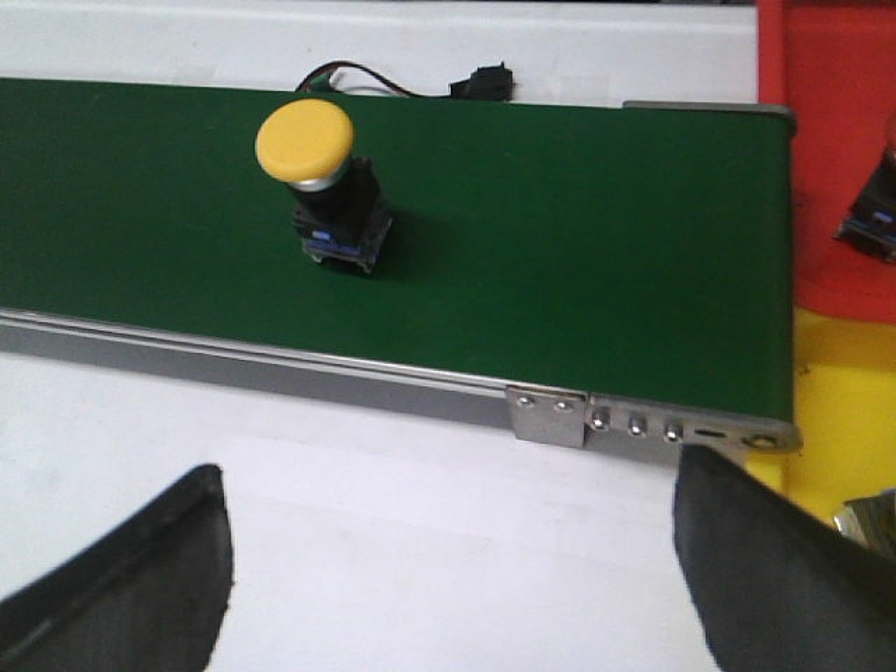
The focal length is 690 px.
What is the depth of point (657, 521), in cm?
31.8
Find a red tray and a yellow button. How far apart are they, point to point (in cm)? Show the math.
Red tray: at (826, 52), depth ≈ 41.8 cm
Yellow button: at (303, 143), depth ≈ 25.7 cm
Offset in the image plane ≈ 29.8 cm
Depth offset = 41.8 - 25.7 = 16.1 cm
Straight-line distance = √(offset in the image plane² + depth offset²) = √(29.8² + 16.1²) = 33.9 cm
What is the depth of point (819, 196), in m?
0.373
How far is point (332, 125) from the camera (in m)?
0.259
